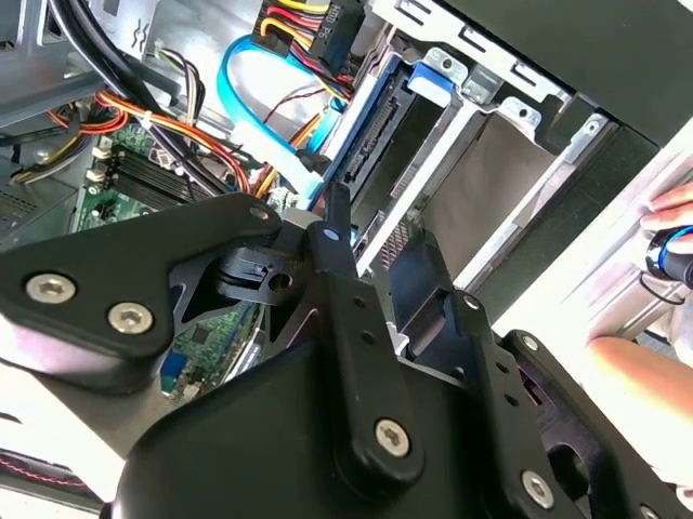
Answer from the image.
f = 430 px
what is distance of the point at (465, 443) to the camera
7.9 cm or so.
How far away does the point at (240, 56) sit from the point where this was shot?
The camera is 30.2 cm from the point at (240, 56).
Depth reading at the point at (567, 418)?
I'd say 10.1 cm.
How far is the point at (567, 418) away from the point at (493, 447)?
They're about 3.9 cm apart.
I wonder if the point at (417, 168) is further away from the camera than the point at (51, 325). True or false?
true
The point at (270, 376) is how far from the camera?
I'd say 7.4 cm.
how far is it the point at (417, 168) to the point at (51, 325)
15.2 cm or so.
